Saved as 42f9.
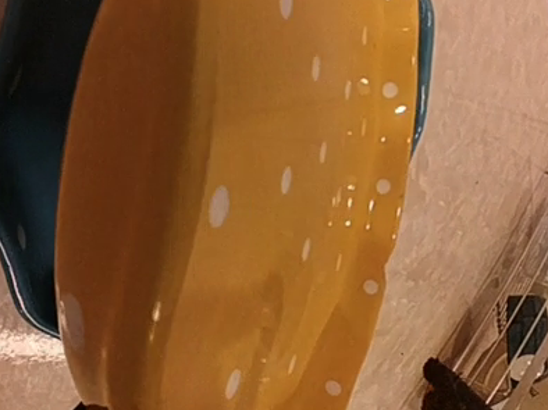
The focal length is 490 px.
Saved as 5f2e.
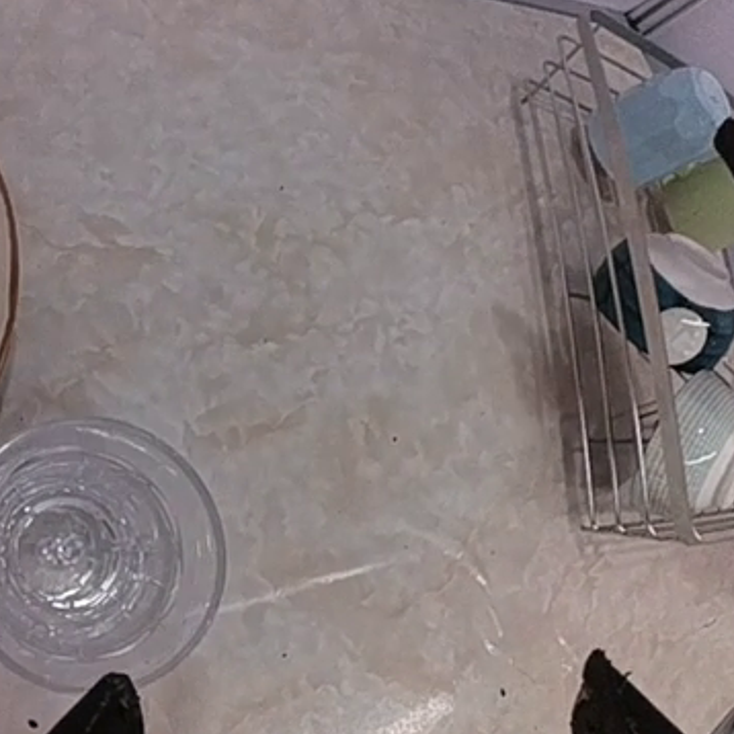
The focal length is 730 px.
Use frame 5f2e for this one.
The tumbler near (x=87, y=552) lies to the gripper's left.
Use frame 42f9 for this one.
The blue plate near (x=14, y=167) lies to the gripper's left.
